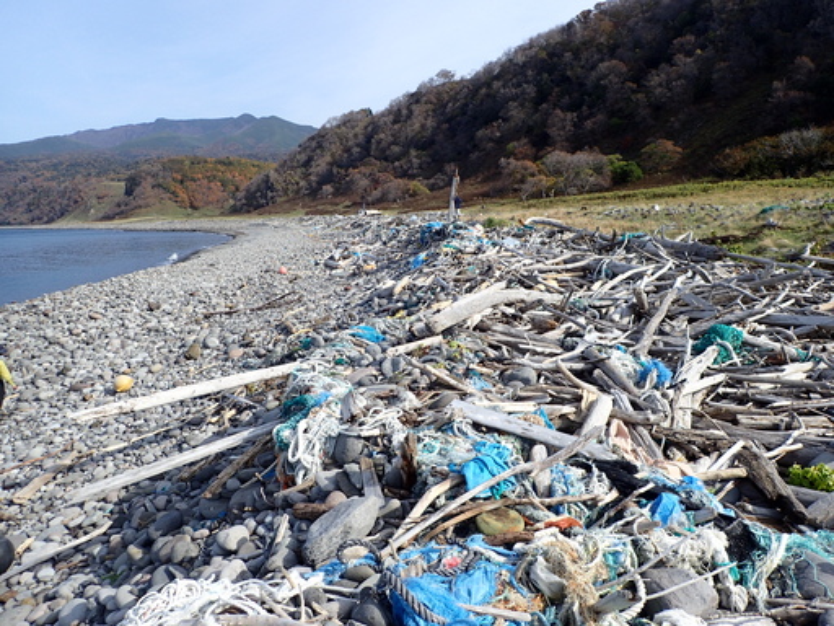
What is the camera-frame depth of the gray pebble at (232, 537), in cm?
310.0
